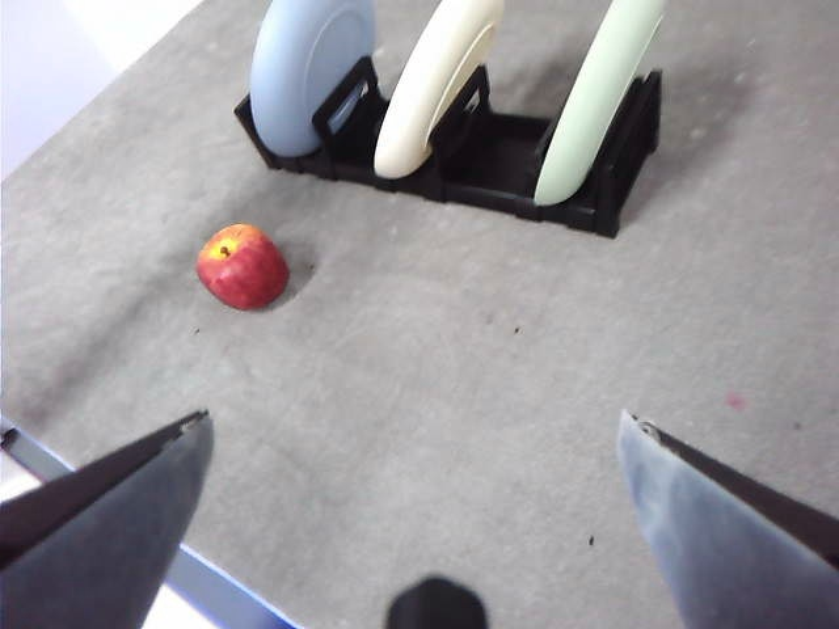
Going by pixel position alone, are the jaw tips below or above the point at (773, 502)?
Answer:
The jaw tips appear above the point at (773, 502) in the photo.
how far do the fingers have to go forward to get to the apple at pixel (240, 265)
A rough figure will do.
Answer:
37 centimeters.
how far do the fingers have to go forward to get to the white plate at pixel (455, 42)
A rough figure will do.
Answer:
36 centimeters.
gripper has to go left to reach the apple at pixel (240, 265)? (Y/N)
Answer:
Y.
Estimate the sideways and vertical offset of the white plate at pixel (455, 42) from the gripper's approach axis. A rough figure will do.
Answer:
Move the gripper 2 centimeters right and 10 centimeters up.
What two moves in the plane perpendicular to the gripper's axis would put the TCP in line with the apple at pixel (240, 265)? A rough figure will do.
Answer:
To line the gripper up with the apple at pixel (240, 265) in its own frame, it should move 16 centimeters left and 7 centimeters down.
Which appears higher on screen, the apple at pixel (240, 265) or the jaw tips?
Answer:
In the frame, the apple at pixel (240, 265) appears higher than the jaw tips.
